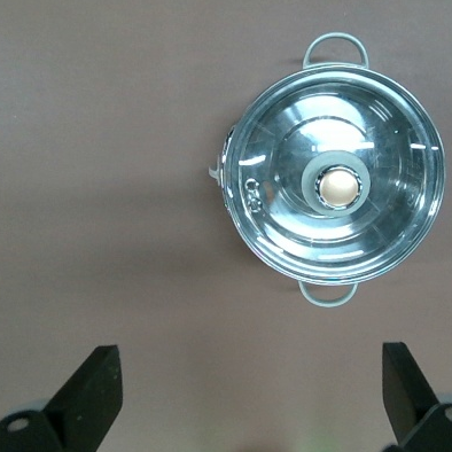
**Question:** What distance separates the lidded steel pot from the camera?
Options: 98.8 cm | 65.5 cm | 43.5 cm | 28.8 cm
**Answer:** 43.5 cm

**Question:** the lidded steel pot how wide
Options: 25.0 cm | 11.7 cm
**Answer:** 25.0 cm

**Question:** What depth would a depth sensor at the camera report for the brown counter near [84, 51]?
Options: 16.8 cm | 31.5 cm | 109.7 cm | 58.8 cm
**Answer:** 58.8 cm

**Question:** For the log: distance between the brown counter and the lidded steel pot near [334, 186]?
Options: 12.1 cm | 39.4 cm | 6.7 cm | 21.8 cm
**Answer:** 39.4 cm

